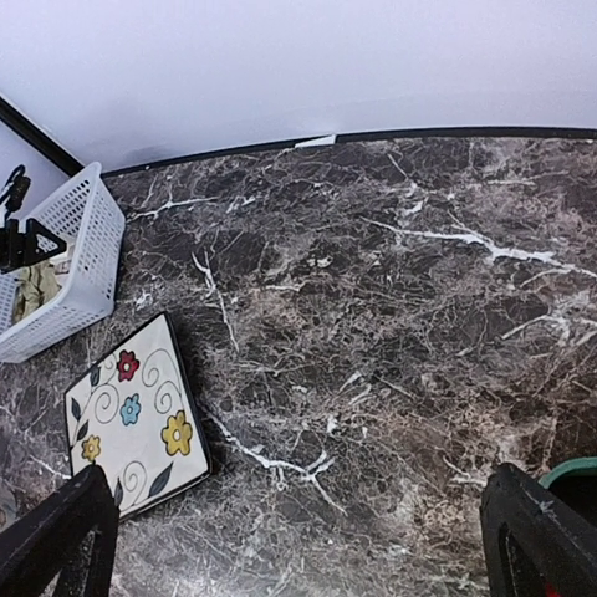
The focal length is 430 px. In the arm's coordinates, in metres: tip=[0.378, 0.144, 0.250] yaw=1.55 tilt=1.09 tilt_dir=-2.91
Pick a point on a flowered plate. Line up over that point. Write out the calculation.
Flowered plate: at (133, 417)
Spot straight below the gripper: (439, 528)
Error right in the image: about -0.318 m
Error up in the image: about 0.128 m
Image right, in the arm's axes = (cos(yaw), sin(yaw)) = (cos(1.55), sin(1.55)) = (0.021, 1.000)
Image up, in the arm's axes = (-sin(yaw), cos(yaw)) = (-1.000, 0.021)
Move = error right * image right + error up * image up = -0.318 * (0.021, 1.000) + 0.128 * (-1.000, 0.021) = (-0.135, -0.315) m
New position = tip + move = (0.378, 0.144) + (-0.135, -0.315) = (0.243, -0.171) m
Length of the move = sqrt((-0.135)^2 + (-0.315)^2) = 0.343 m
Already lined up (within 0.02 m)? 0.343 >= 0.02, so no
